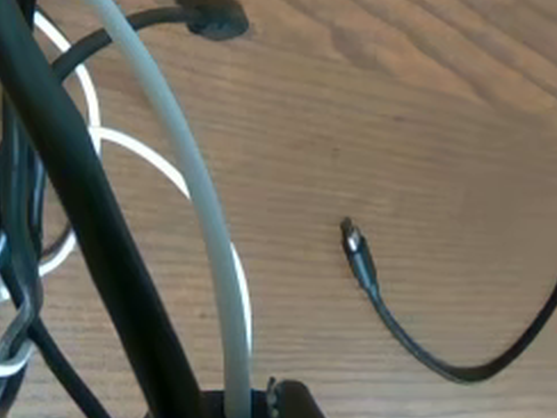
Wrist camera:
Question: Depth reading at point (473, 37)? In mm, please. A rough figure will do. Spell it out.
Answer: Three hundred forty-four millimetres

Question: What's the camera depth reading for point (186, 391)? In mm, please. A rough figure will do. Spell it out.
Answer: Seventy-eight millimetres

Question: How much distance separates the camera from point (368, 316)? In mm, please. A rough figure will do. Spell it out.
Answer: Three hundred thirty-eight millimetres

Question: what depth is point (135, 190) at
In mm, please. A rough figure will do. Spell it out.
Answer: Two hundred fifty millimetres

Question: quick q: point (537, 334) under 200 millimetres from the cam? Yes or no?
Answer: No

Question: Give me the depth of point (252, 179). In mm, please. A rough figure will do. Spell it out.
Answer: Two hundred eighty-one millimetres

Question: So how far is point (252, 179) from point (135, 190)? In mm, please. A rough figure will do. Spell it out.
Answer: Forty-nine millimetres

